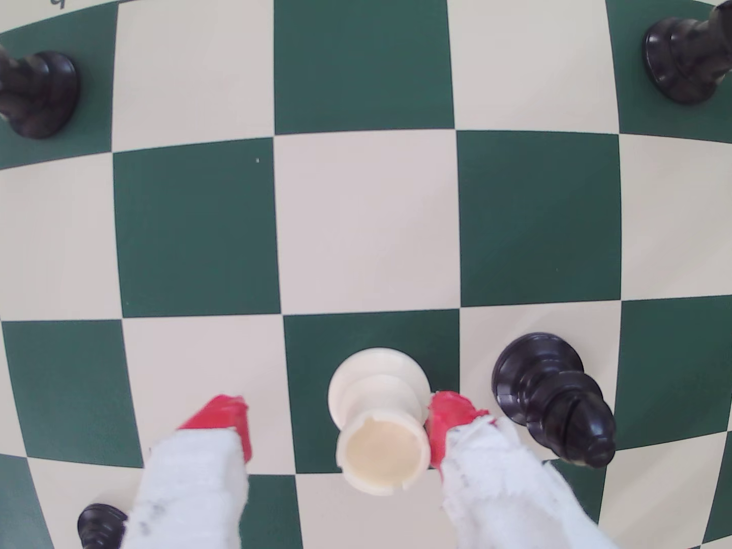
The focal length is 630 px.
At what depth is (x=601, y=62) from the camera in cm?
12.4

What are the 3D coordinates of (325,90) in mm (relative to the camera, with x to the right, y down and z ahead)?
(-9, -38, 126)

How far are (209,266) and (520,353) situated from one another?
0.224 ft

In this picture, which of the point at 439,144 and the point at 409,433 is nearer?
the point at 409,433

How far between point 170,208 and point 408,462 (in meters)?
0.07

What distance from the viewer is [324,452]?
0.14m

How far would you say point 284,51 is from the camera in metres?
0.12

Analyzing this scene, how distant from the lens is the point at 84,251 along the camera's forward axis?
0.428 feet

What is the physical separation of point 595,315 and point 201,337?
87mm

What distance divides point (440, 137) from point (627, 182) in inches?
1.70

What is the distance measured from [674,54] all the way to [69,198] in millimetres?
140

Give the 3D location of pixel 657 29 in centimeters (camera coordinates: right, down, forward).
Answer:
(6.7, -5.7, 11.9)

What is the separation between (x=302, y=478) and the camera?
137 millimetres

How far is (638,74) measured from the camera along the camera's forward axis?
125mm

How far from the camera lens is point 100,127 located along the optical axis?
12.7 centimetres

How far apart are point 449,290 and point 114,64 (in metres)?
0.09

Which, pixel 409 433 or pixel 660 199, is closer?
pixel 409 433

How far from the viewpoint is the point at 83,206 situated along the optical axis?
0.423 feet

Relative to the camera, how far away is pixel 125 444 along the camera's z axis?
5.38 inches

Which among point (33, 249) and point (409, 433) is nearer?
point (409, 433)

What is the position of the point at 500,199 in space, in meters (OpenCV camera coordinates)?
(0.028, -0.016, 0.129)
